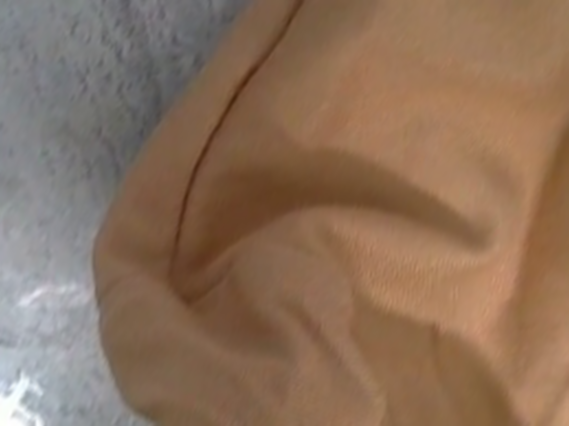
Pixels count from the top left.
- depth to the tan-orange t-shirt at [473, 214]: 0.135 metres
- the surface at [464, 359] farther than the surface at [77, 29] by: 0.024 metres
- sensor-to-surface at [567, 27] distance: 0.134 metres
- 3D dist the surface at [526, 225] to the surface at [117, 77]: 0.068 metres
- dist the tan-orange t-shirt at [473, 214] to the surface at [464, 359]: 0.024 metres
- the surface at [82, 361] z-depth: 0.133 metres
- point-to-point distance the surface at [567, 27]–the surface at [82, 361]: 0.089 metres
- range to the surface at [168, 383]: 0.099 metres
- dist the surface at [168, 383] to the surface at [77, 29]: 0.051 metres
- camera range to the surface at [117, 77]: 0.121 metres
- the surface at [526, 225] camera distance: 0.142 metres
